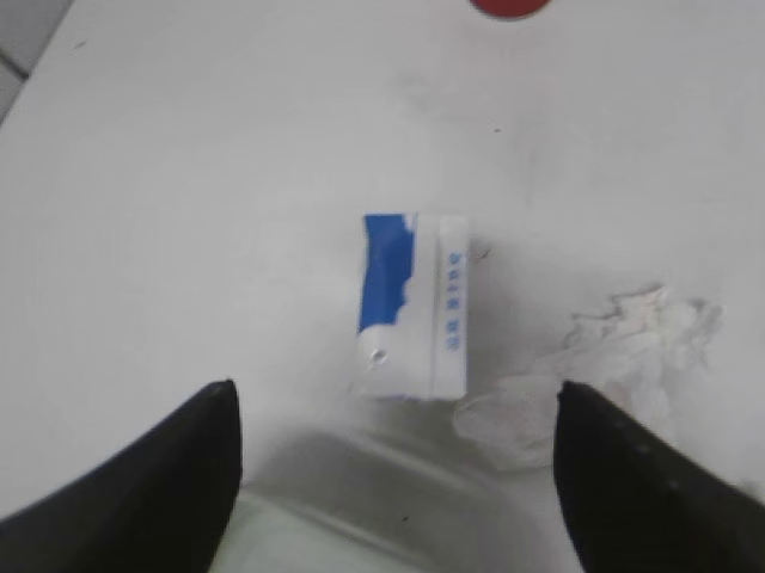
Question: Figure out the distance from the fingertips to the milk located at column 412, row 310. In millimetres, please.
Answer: 71

